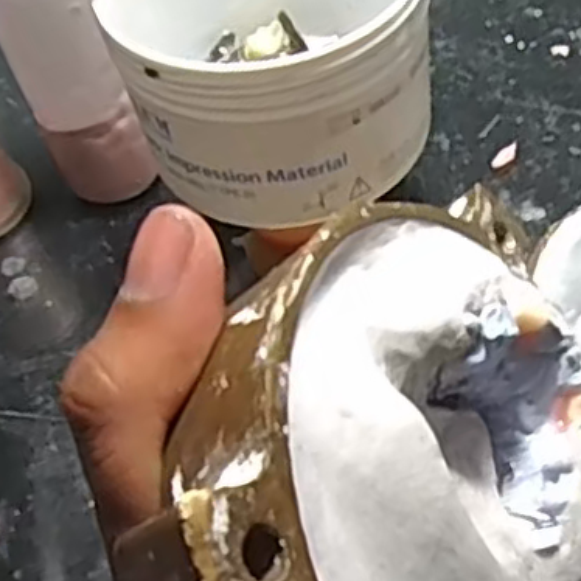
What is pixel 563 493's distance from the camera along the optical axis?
155 millimetres

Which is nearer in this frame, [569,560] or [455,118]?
[569,560]

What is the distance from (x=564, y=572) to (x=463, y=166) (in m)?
0.22

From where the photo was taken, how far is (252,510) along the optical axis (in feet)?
0.35

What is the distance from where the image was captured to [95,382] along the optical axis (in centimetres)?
13.5

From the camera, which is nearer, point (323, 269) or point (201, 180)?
point (323, 269)

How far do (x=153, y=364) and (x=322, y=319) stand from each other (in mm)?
26

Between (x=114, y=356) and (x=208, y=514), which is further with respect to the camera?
(x=114, y=356)

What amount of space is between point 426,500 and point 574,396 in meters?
0.06

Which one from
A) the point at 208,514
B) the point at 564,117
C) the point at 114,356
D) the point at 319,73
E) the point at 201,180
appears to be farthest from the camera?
the point at 564,117

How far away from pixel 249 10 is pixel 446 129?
93 millimetres

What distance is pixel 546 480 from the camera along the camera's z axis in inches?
6.19

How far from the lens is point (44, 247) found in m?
0.35

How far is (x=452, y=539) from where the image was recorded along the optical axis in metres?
0.12

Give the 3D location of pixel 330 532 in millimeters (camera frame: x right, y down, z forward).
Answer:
(5, 31, 115)

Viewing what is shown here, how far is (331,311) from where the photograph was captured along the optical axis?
0.13 metres

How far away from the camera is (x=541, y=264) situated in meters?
0.28

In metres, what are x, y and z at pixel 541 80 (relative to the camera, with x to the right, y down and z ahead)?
(0.103, -0.086, 0.374)

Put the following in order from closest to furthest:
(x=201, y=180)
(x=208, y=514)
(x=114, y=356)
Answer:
(x=208, y=514) < (x=114, y=356) < (x=201, y=180)

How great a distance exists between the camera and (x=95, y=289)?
335 mm

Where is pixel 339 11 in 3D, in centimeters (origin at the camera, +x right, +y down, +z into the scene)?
(1.7, -9.3, 31.5)

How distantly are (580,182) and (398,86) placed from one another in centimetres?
11.5

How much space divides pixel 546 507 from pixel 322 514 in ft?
0.19
